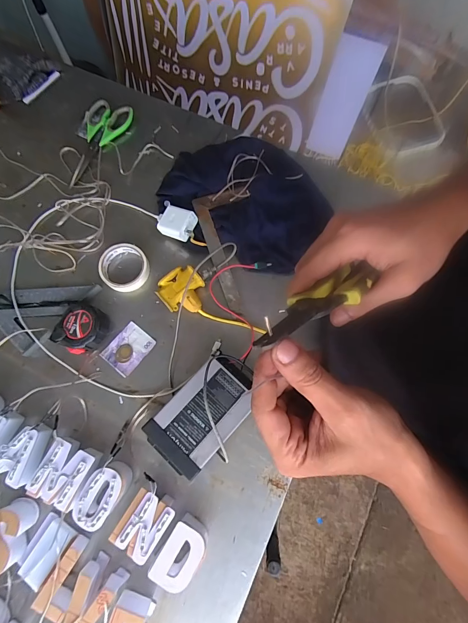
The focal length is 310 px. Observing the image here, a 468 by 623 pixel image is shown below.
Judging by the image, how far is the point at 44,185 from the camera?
66.6 centimetres

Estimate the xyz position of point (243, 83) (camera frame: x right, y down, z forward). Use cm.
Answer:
(3.7, -92.0, 126.9)

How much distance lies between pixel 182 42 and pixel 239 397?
1482mm

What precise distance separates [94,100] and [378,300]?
0.810m

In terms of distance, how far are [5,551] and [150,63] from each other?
168.6cm

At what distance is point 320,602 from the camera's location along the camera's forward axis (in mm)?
1104

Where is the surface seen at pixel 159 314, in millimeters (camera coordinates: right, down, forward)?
(-140, 5, 590)

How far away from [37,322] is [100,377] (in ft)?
0.511

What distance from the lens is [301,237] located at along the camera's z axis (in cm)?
61.1

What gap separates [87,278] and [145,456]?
0.353 m

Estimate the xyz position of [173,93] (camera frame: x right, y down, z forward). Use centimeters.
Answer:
(-27.5, -98.8, 141.9)

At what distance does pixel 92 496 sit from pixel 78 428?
4.60 inches

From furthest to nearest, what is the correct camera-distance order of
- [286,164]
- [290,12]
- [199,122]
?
[290,12] → [199,122] → [286,164]

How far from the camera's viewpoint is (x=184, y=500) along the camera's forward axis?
0.513m

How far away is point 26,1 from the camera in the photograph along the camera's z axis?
1477 millimetres

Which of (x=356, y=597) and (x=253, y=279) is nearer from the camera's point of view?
(x=253, y=279)

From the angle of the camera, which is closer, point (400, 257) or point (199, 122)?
point (400, 257)

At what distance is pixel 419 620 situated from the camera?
1118mm

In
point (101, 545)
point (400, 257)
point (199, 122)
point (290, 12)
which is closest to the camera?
point (400, 257)

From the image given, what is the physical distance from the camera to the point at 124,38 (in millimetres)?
1325

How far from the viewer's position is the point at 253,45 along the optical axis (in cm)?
119.0

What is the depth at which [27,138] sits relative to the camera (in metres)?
0.701

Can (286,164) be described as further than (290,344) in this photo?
Yes
